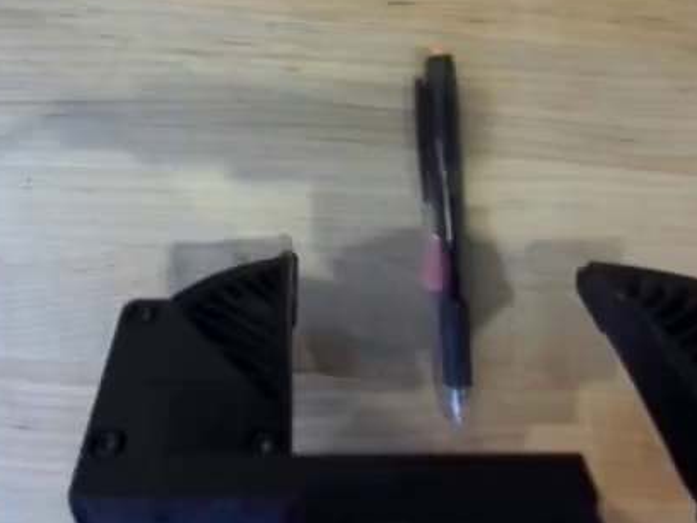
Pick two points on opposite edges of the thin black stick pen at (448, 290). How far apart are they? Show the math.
Actual size ≈ 14.6 cm
Edges: (432, 52), (457, 422)
Size in the image = √((457 − 432)² + (422 − 52)²) = 371 px
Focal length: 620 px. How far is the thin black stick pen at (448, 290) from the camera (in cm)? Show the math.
Distance from the camera = focal length × actual size / size in the image = 620 × 14.6 / 371 = 24.4 cm
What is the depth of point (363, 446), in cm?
24.8
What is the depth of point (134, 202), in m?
0.238
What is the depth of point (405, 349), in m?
0.249
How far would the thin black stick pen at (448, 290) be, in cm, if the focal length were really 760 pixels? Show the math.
Distance from the camera = focal length × actual size / size in the image = 760 × 14.6 / 371 = 29.9 cm
